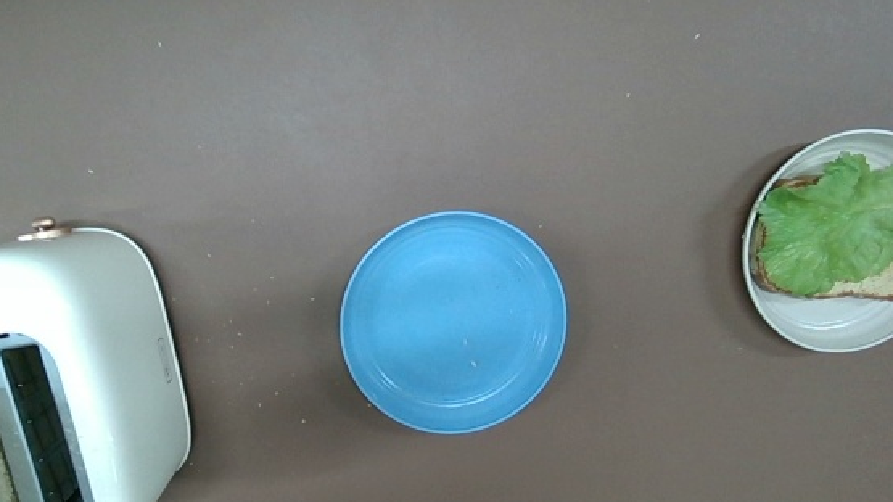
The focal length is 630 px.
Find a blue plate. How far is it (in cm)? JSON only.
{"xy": [452, 324], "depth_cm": 55.8}
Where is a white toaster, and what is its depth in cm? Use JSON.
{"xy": [73, 345], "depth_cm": 39.2}
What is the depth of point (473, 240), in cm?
54.0
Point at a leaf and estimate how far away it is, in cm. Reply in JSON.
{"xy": [839, 224], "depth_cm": 52.9}
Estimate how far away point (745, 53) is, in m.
0.533
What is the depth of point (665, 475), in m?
0.602
